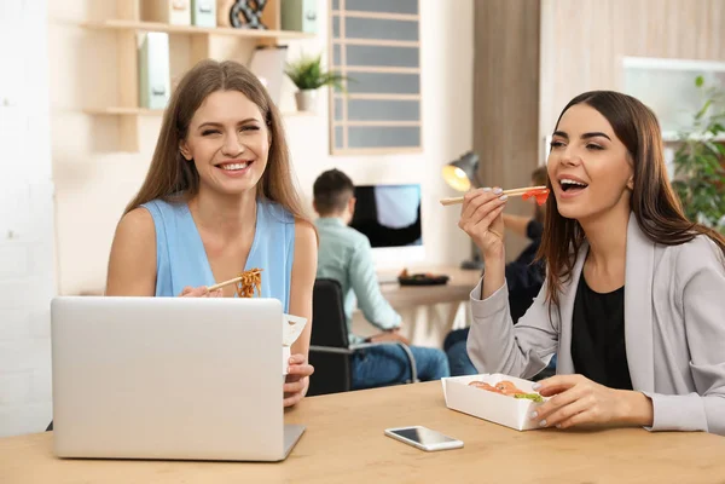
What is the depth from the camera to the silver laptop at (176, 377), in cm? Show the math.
Edges: (52, 377), (283, 379)
Real size across the line of sight ≈ 34.7 cm
Size in pixels = sqrt((283 - 52)^2 + (379 - 377)^2) = 231 px
Focal length ≈ 990 px
Distance from the camera = focal length * real size / size in pixels = 990 * 34.7 / 231 = 148.7 cm
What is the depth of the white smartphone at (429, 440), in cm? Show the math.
Edges: (384, 431), (463, 445)
Real size across the line of sight ≈ 13.0 cm
Size in pixels = sqrt((463 - 384)^2 + (445 - 431)^2) = 80 px
Distance from the camera = focal length * real size / size in pixels = 990 * 13.0 / 80 = 160.9 cm
